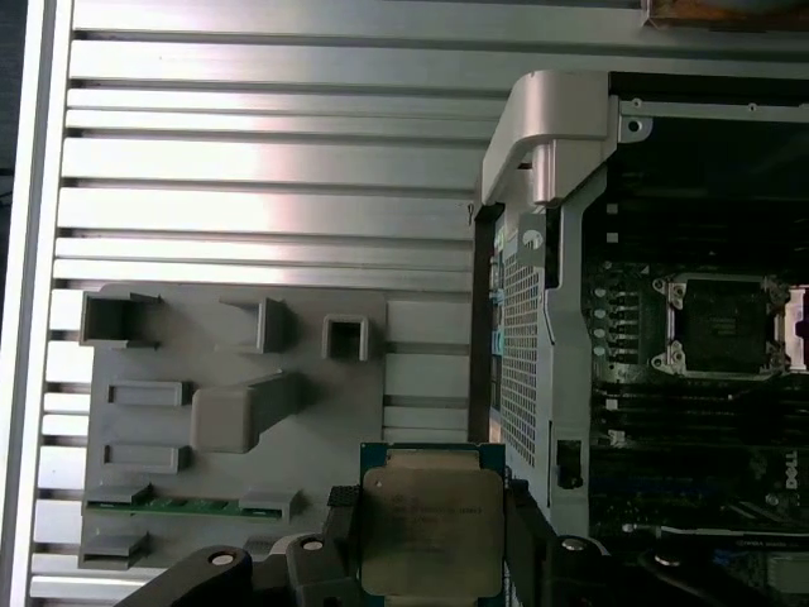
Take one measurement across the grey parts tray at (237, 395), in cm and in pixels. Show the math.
Real size ~ 21.2 cm
Edges: (90, 425), (381, 425)
Size in pixels = 381 - 90 = 291 px
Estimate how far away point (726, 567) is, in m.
0.34
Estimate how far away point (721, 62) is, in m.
0.38
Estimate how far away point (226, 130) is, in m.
0.38
